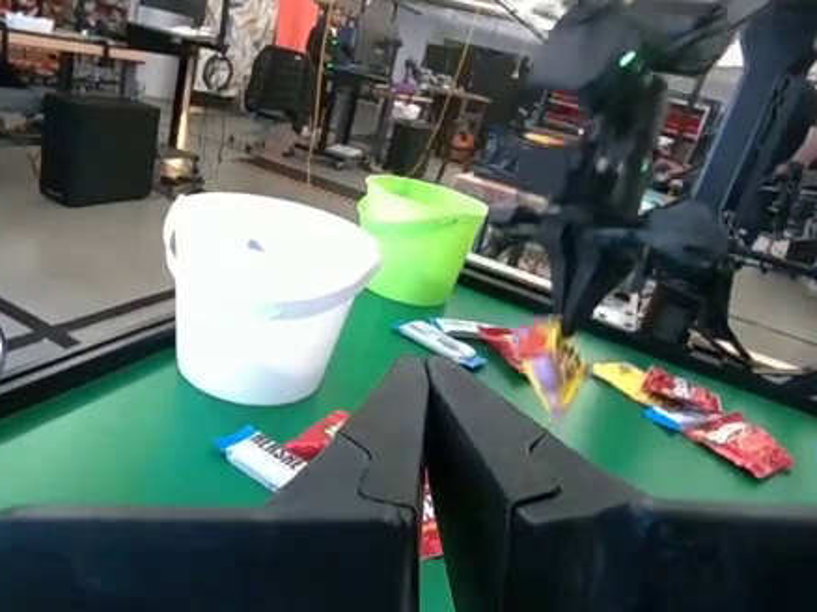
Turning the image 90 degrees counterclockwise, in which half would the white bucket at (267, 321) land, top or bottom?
bottom

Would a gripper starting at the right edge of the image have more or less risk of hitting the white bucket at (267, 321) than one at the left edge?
less

